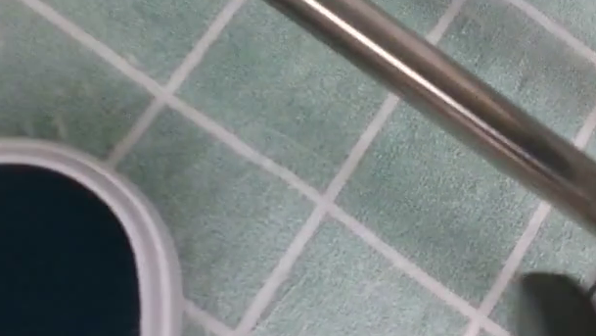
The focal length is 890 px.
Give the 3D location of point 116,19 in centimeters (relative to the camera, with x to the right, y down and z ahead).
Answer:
(-4.7, -3.9, 23.0)

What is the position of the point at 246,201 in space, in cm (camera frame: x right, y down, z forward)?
(-1.3, 0.8, 22.5)

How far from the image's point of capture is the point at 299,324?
0.725 feet

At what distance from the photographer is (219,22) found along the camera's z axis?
0.24 m

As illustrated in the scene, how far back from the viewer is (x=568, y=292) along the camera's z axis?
10.2 centimetres

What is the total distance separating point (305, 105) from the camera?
234 mm

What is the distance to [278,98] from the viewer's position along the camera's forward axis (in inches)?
9.18

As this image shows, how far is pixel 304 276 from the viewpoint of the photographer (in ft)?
0.73

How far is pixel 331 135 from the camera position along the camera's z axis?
23.4 centimetres

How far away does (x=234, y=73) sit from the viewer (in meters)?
0.23

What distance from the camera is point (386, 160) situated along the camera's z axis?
23.6cm

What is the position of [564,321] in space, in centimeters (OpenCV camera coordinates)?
(2.8, 1.6, 9.5)
